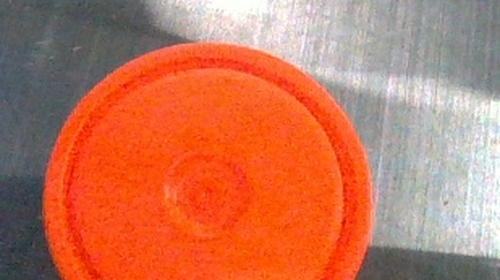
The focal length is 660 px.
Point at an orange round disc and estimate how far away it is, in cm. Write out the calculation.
Pixel: (209, 212)
Opposite edges: (44, 204), (371, 204)
Size in the image = 371 − 44 = 327 px
Real size ≈ 4.5 cm
Depth = focal length × real size / size in the image = 660 × 4.5 / 327 = 9.1 cm
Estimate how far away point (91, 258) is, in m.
0.091
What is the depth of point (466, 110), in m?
0.173
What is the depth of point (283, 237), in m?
0.090
